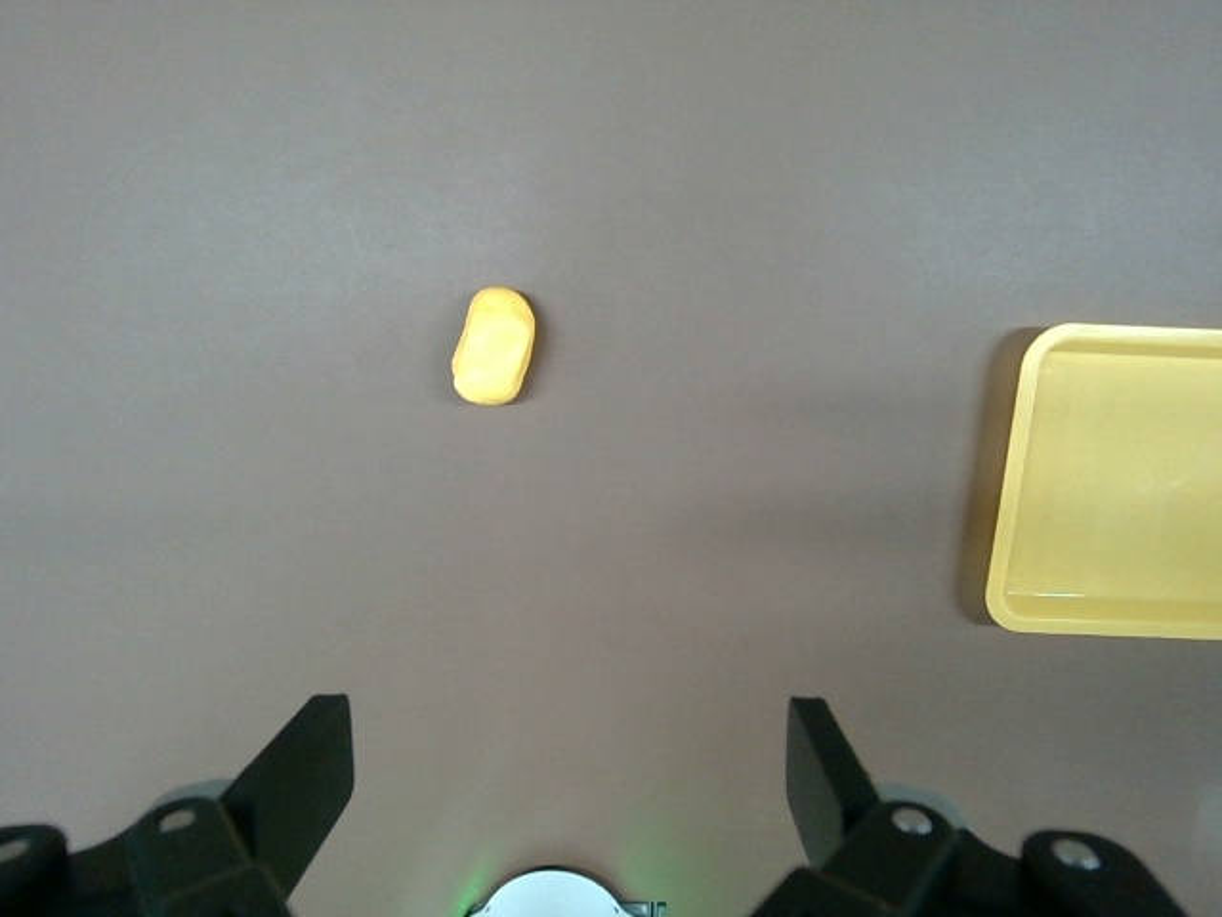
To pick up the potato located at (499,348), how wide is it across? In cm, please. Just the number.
5.7
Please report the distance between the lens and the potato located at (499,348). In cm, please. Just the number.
56.2
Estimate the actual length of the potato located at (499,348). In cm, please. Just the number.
9.0
